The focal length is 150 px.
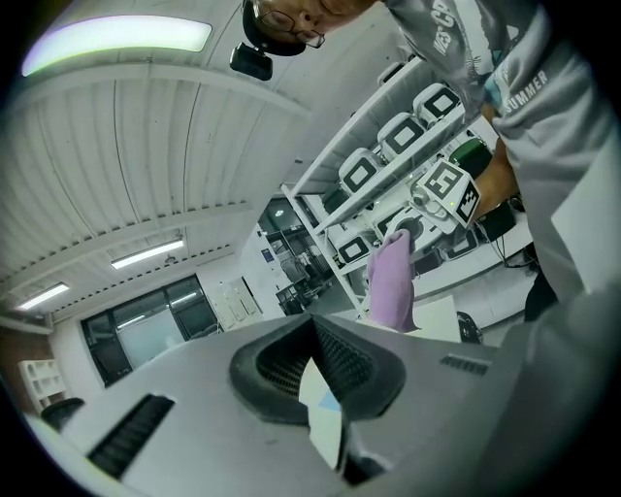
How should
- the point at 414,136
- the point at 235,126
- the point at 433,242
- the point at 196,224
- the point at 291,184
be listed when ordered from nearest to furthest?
1. the point at 433,242
2. the point at 414,136
3. the point at 235,126
4. the point at 196,224
5. the point at 291,184

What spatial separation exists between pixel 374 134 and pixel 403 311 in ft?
4.774

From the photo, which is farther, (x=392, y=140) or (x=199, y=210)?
(x=199, y=210)

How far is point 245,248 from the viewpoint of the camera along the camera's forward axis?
4.216 m

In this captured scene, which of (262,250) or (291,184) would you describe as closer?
(262,250)

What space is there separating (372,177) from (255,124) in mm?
1536

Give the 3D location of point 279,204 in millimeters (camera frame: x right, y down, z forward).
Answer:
(-1389, -1880, 6273)

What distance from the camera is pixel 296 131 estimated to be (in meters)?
1.784

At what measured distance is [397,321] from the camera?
18.1 centimetres

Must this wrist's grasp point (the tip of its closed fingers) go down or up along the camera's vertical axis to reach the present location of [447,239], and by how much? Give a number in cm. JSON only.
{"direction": "up", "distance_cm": 6.5}

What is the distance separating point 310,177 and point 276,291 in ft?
12.063

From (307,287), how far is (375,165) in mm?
4507

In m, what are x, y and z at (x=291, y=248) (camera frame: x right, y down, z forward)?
(-0.736, 0.054, 5.426)

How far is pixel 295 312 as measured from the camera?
3724 mm

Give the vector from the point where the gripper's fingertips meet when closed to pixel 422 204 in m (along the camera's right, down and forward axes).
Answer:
(0.179, -0.125, 0.096)

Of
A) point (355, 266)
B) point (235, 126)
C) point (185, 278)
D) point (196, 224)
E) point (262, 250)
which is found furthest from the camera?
point (262, 250)

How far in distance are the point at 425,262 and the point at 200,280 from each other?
430.9cm

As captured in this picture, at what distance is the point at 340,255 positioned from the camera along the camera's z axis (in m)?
1.200

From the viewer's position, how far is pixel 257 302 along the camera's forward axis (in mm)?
3613

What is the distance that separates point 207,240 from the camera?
2.968 meters

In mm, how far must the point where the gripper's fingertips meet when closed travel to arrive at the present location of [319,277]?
5426

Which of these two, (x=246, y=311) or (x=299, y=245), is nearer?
(x=246, y=311)

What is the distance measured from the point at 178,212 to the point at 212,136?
4.238 feet

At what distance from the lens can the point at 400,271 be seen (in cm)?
19.8

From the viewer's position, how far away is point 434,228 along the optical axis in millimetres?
194

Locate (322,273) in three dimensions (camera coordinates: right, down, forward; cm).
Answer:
(44.3, 104.1, 560.8)

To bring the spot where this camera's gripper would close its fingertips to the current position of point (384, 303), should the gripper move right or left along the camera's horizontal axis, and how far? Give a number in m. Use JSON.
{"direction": "right", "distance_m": 0.105}
